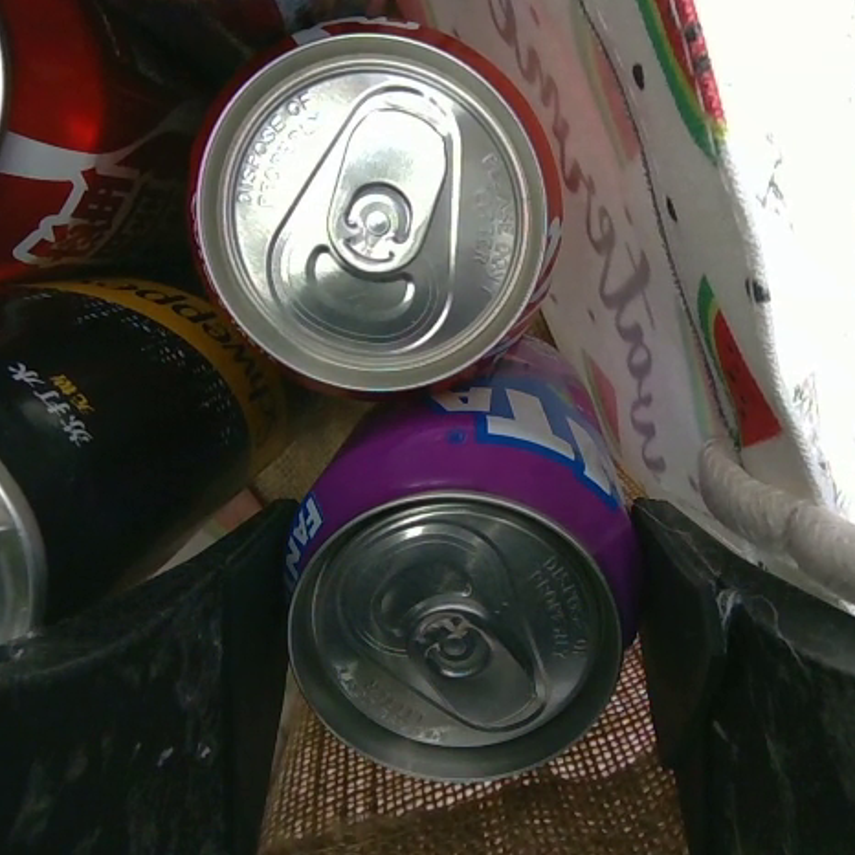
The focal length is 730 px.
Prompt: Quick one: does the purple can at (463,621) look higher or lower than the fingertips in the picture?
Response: In the picture, the purple can at (463,621) appears lower than the fingertips.

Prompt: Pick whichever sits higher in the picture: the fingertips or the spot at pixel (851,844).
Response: The fingertips are higher in the picture.

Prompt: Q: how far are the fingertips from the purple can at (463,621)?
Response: That's about 4.5cm.

